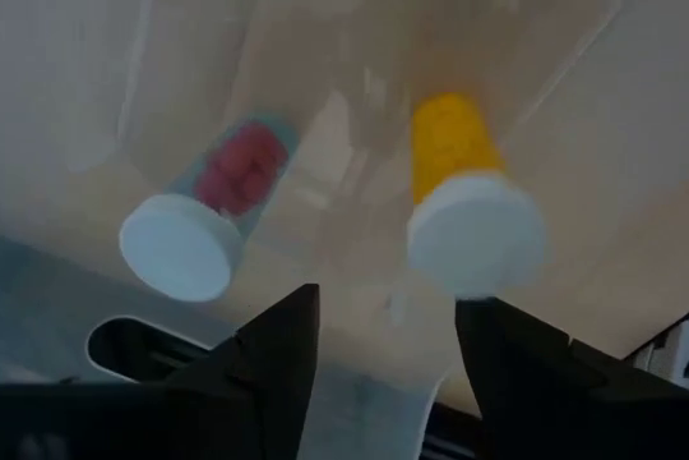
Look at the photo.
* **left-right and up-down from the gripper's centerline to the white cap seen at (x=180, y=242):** left 5.0 cm; up 2.1 cm
